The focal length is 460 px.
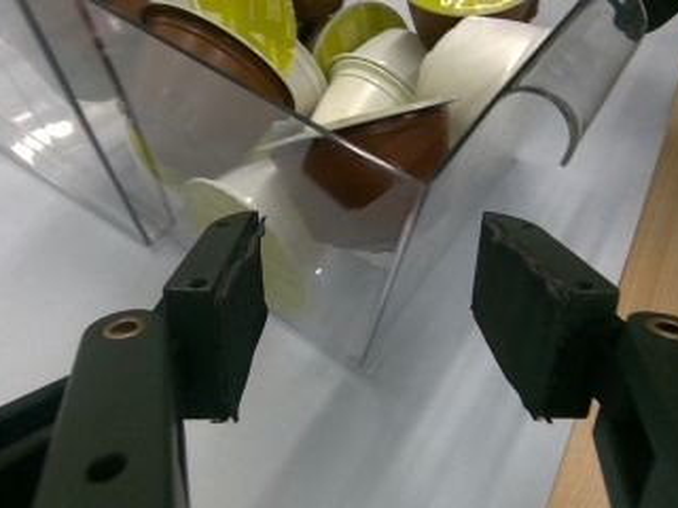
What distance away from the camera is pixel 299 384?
15.8cm

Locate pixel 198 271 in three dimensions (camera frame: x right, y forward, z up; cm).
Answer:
(-2.4, 7.7, -0.3)

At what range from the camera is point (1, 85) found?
24.8 centimetres

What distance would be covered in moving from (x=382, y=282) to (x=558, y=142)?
0.170 m

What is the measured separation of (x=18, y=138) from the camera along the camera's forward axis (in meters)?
0.222

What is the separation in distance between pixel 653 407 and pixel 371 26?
179 mm

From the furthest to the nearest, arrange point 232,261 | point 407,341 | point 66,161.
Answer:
point 66,161, point 407,341, point 232,261

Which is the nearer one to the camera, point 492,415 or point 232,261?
point 232,261

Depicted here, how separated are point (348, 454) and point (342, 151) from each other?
4.00 inches

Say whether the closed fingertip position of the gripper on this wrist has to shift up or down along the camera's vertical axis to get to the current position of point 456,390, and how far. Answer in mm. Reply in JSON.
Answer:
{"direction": "down", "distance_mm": 45}

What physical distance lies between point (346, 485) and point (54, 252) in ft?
0.476

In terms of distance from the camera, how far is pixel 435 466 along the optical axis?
0.144 metres

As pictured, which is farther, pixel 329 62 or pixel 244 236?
pixel 329 62

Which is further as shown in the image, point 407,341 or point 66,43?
point 407,341

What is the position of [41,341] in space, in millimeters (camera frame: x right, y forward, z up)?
(-107, 164, -32)

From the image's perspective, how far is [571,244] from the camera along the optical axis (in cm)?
19.5

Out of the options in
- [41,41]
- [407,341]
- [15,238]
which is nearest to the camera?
[41,41]

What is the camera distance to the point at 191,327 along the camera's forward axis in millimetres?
72

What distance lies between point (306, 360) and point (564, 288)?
0.366 ft

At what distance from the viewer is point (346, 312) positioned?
13.6 cm

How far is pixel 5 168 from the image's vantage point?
21.3cm

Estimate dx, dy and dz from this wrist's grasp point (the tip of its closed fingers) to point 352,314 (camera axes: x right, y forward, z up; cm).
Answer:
(-0.6, 2.3, -1.6)

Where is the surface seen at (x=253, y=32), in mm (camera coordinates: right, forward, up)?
(-28, 152, 73)

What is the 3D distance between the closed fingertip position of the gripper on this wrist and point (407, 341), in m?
0.065

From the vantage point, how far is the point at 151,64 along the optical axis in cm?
10.2

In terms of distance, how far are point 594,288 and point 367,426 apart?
10.3 cm

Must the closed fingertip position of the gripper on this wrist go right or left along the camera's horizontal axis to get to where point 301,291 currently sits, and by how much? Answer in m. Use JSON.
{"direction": "left", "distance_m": 0.022}
